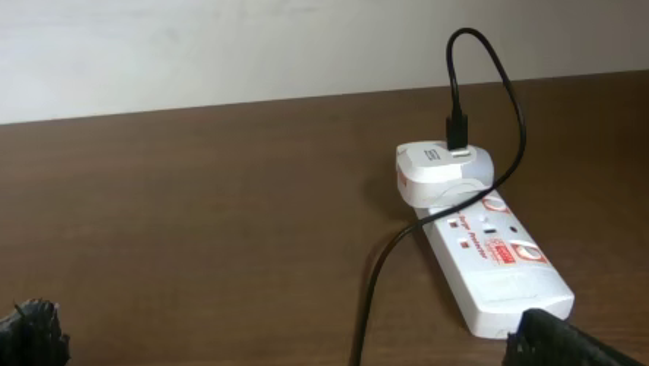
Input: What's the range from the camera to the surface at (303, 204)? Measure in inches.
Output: 16.6 in
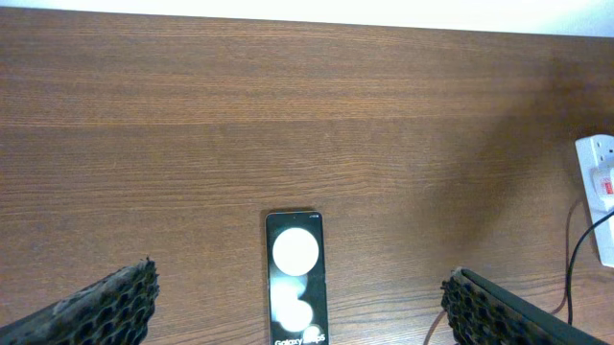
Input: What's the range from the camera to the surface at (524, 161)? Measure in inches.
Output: 19.1 in
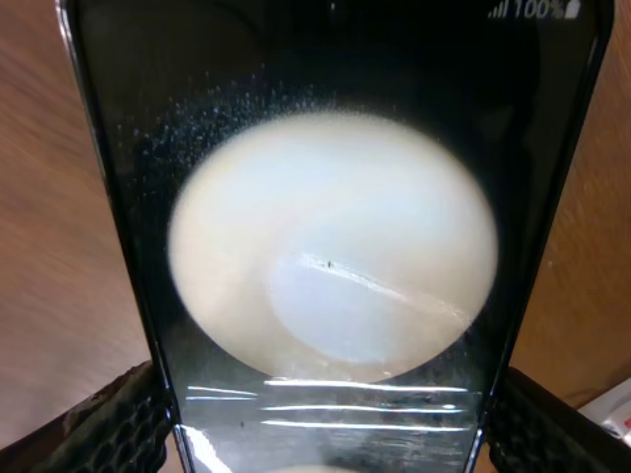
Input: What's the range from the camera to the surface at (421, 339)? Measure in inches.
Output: 3.1 in
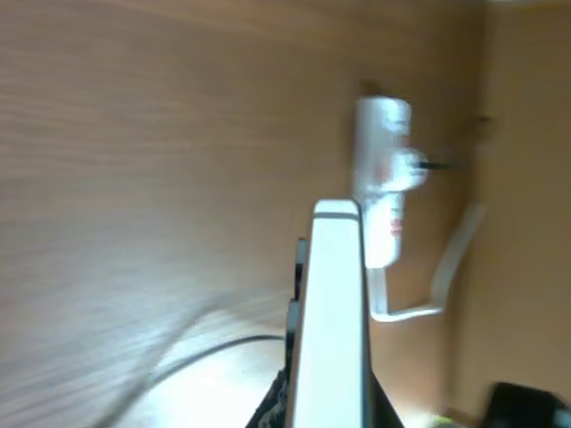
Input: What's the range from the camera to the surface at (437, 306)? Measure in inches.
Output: 31.5 in
